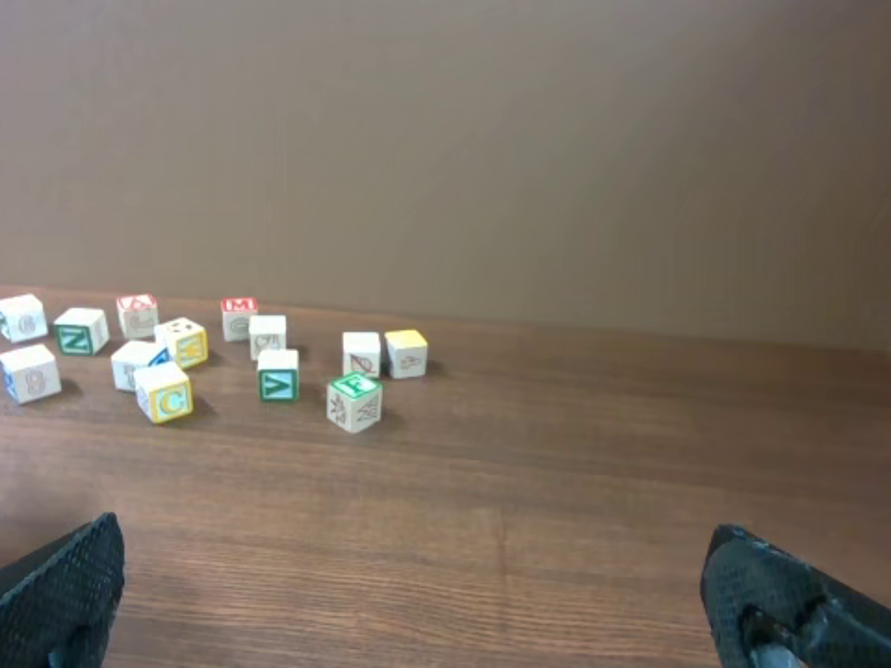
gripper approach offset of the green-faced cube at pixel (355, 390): 306 millimetres
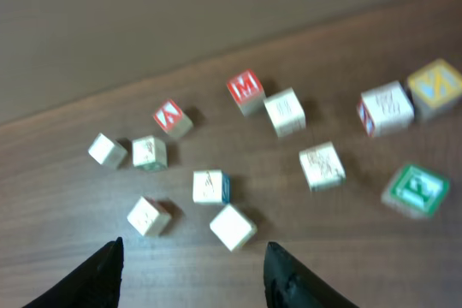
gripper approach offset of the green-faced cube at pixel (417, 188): 111 millimetres
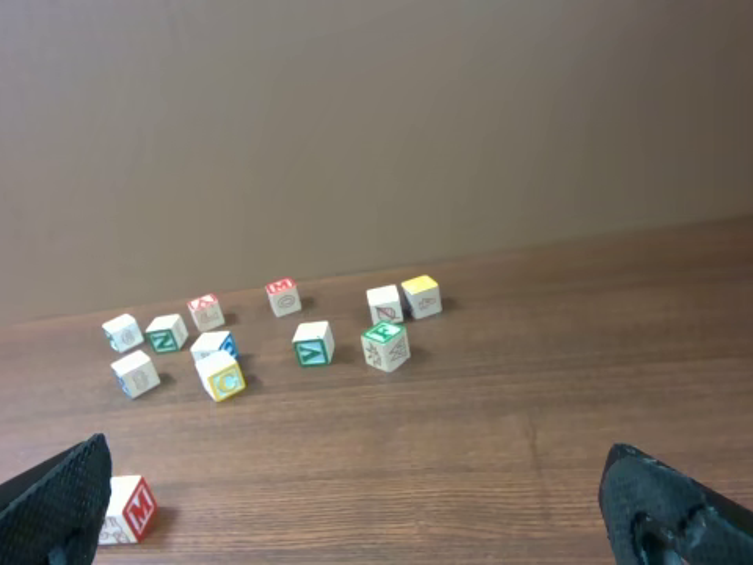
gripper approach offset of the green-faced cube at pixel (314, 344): 323 millimetres
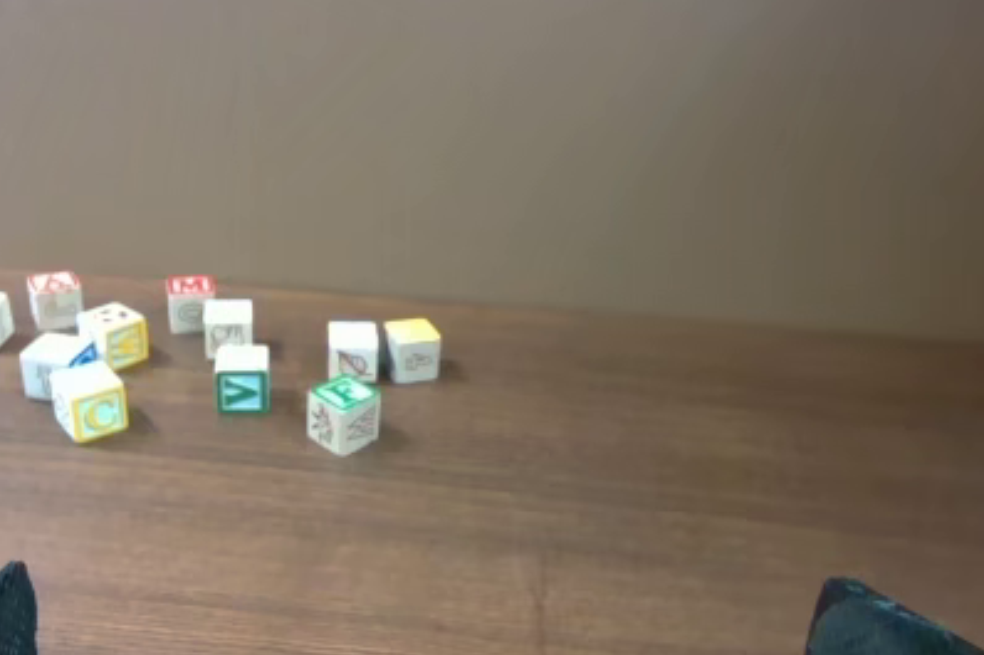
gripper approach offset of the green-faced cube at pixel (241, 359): 346 millimetres
